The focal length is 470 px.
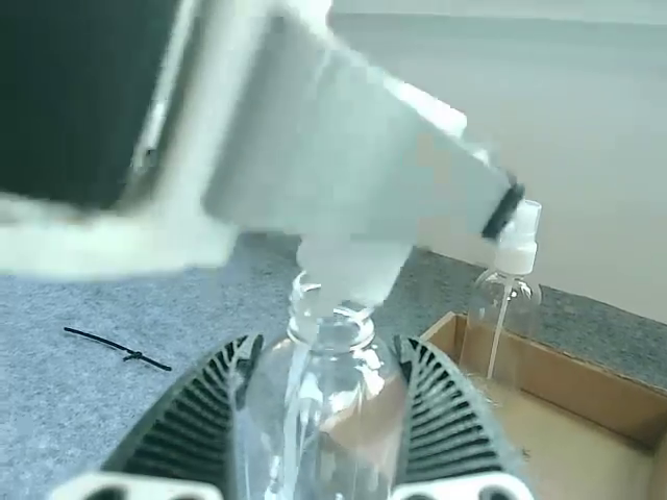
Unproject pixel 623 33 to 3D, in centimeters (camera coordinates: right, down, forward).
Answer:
(21.4, -16.7, 36.2)

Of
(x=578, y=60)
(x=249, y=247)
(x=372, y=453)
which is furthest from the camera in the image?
(x=249, y=247)

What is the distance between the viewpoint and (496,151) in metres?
0.45

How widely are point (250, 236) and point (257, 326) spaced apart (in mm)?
179

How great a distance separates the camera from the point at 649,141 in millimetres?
378

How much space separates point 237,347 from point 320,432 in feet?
0.09

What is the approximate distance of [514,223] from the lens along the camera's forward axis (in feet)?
0.88

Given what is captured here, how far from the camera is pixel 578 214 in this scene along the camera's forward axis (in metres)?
0.43

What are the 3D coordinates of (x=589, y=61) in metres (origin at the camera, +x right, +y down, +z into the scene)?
(0.198, -0.153, 0.384)

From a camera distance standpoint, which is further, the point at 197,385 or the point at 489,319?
the point at 489,319

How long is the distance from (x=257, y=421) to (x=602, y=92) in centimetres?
40.1

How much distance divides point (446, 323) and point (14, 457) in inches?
10.88

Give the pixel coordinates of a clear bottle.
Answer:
(328, 418)

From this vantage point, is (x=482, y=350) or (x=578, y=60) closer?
(x=482, y=350)

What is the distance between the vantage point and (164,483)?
7.1cm

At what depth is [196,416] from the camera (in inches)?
3.53

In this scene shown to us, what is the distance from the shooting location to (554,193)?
0.43 meters

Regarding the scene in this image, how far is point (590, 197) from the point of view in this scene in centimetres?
41.8
